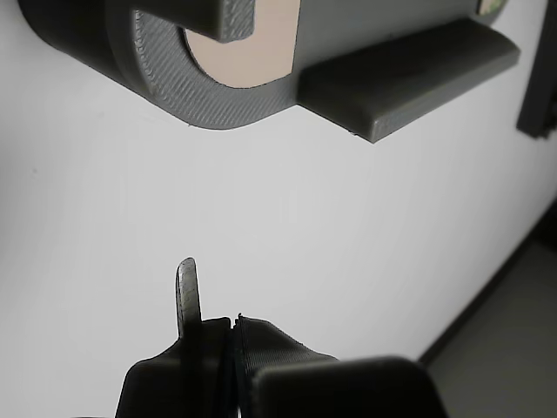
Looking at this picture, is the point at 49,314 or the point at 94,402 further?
the point at 94,402

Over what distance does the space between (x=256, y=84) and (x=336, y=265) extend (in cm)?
21.0

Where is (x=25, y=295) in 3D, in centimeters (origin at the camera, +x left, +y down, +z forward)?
(7.7, 2.1, 16.0)

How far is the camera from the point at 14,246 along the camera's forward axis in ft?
0.486

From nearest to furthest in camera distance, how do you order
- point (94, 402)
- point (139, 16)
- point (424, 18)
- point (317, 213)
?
point (139, 16) < point (424, 18) < point (94, 402) < point (317, 213)

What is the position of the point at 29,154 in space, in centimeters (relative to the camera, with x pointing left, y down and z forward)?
(6.6, -1.7, 13.8)

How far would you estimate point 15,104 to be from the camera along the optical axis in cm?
12.7

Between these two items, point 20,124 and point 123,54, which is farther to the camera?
point 20,124

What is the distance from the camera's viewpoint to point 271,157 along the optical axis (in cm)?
22.1

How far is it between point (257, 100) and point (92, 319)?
0.107m

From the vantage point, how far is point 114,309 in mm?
197

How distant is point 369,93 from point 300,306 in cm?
19.6

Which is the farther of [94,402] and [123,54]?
[94,402]

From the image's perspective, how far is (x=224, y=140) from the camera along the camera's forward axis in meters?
0.195

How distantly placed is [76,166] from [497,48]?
0.425 ft

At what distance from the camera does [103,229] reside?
0.571 ft

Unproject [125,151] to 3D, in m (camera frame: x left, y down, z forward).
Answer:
(0.046, -0.020, 0.164)

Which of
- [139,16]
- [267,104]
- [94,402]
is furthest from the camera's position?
[94,402]

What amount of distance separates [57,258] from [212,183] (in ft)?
0.200

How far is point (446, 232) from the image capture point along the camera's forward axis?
46.6cm

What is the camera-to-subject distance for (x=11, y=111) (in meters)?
0.127

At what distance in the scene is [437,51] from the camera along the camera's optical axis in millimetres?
154

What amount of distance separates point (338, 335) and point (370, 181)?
0.122 m
